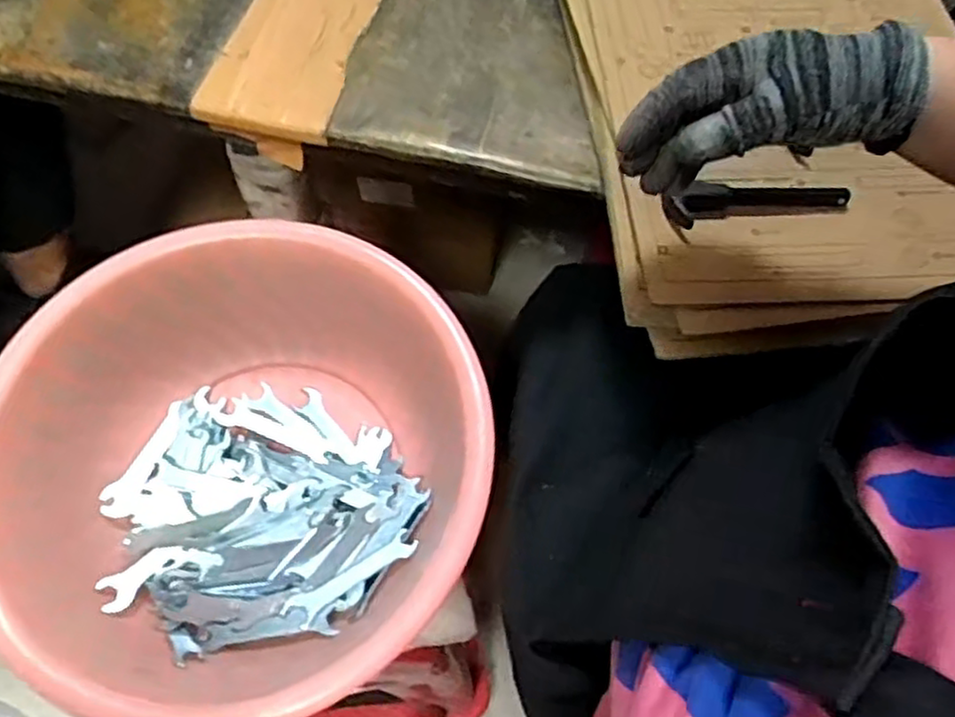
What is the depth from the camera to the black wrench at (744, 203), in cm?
48.8
